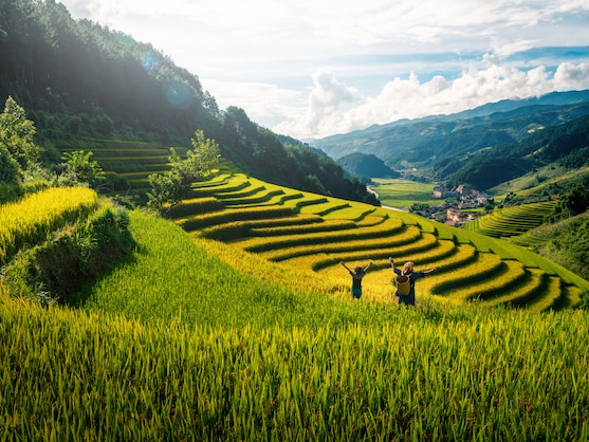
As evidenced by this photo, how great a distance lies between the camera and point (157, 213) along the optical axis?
2591 centimetres

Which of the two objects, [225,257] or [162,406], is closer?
[162,406]

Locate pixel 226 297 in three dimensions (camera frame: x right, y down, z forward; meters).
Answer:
(-1.92, 2.17, 9.92)

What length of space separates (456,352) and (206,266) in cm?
1113

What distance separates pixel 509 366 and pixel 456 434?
1.49 metres

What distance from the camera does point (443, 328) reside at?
4.71 m

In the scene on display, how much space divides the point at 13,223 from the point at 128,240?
5919 mm

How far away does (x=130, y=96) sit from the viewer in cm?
6129

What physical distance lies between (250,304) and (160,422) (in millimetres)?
7426

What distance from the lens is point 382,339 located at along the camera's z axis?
3.84m

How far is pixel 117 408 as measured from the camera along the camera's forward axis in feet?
7.72

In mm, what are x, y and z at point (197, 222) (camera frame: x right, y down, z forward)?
(-7012, 116, 25138)

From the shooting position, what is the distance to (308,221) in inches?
1165

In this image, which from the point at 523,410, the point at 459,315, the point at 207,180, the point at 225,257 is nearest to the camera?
the point at 523,410

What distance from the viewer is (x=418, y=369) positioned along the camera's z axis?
3.08 meters

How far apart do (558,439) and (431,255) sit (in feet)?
82.4

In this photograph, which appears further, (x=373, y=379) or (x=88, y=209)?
(x=88, y=209)

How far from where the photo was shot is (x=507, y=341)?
3.85 m

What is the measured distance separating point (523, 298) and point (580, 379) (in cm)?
2391

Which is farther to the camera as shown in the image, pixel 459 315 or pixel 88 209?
pixel 88 209

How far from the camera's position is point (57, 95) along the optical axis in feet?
154

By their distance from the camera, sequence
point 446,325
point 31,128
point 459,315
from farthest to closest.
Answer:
point 31,128 → point 459,315 → point 446,325

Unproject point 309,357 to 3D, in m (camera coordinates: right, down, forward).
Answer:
(0.14, 1.27, 3.24)
